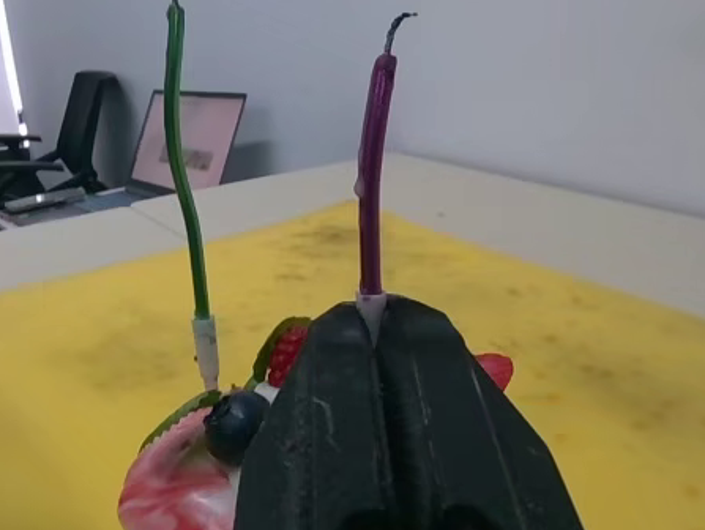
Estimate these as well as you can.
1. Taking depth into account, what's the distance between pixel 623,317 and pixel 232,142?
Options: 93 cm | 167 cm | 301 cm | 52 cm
93 cm
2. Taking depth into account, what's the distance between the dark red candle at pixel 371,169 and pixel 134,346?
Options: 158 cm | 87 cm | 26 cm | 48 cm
26 cm
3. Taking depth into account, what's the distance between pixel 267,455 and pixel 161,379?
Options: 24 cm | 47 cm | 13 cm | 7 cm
24 cm
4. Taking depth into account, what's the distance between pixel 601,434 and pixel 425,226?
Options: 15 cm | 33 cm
33 cm
